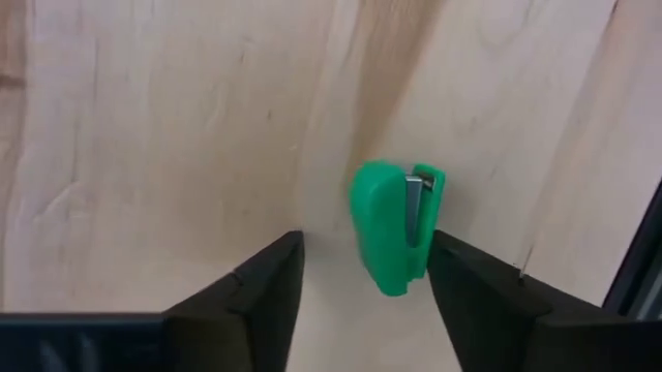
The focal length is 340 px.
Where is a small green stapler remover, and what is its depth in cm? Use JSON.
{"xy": [394, 224], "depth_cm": 8.6}
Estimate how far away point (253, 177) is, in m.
0.092
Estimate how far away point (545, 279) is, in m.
0.124
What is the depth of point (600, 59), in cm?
10.3
